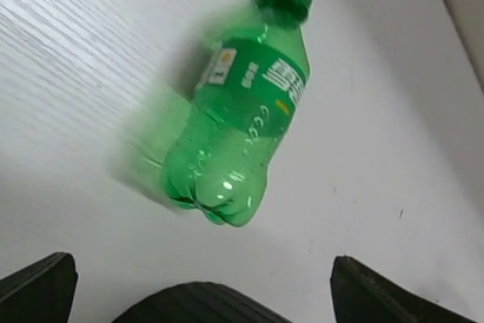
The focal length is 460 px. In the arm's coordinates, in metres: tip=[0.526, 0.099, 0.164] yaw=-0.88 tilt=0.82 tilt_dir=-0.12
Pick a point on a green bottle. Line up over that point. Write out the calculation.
Green bottle: at (251, 87)
Where the gripper would land: (48, 170)
Offset right in the picture: about 0.098 m
Offset up in the picture: about 0.043 m
Picture right, in the arm's axes = (cos(yaw), sin(yaw)) = (cos(-0.88), sin(-0.88)) = (0.637, -0.771)
Picture up, in the arm's axes = (-sin(yaw), cos(yaw)) = (0.771, 0.637)
Move = offset right * picture right + offset up * picture up = 0.098 * (0.637, -0.771) + 0.043 * (0.771, 0.637) = (0.096, -0.048) m
Goal = tip + move = (0.526, 0.099) + (0.096, -0.048) = (0.622, 0.051) m
Length of the move = sqrt(0.096^2 + (-0.048)^2) = 0.107 m
Lined up before moving (within 0.02 m)? 0.107 >= 0.02, so no
